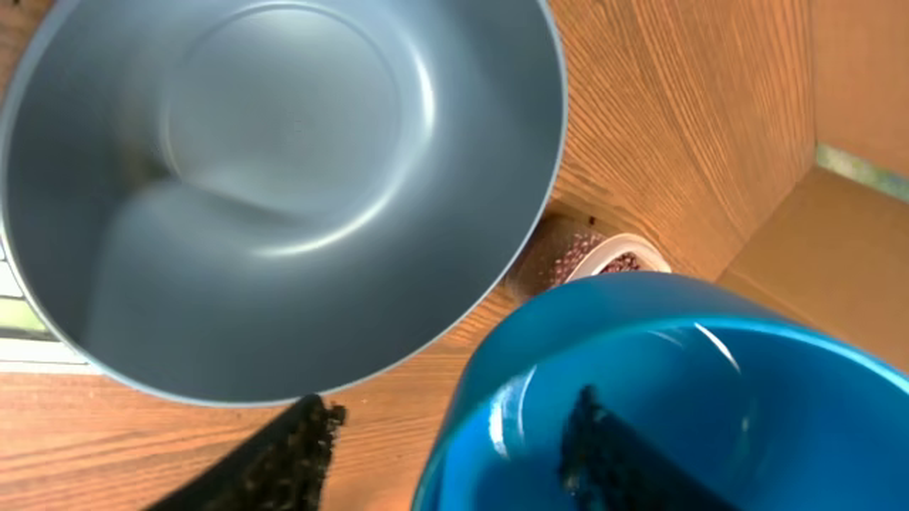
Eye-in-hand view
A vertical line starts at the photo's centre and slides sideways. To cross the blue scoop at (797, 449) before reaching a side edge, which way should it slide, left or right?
right

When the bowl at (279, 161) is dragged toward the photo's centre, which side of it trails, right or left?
left

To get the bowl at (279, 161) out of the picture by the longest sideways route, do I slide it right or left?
right

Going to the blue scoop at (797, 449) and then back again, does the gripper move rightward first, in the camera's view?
yes

